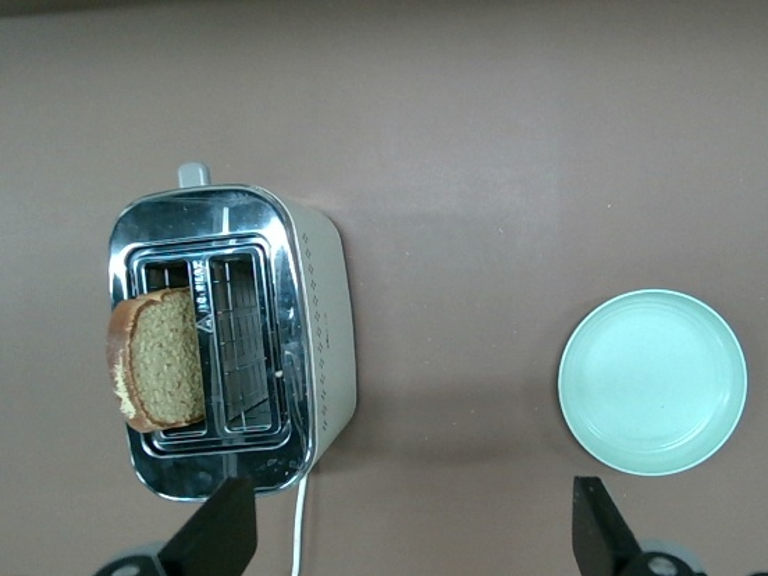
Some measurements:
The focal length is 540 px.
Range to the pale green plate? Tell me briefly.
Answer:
Its depth is about 0.584 metres.
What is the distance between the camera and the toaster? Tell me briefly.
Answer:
Roughly 0.435 metres from the viewpoint.
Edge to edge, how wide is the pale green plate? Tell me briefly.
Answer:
It measures about 0.202 metres.
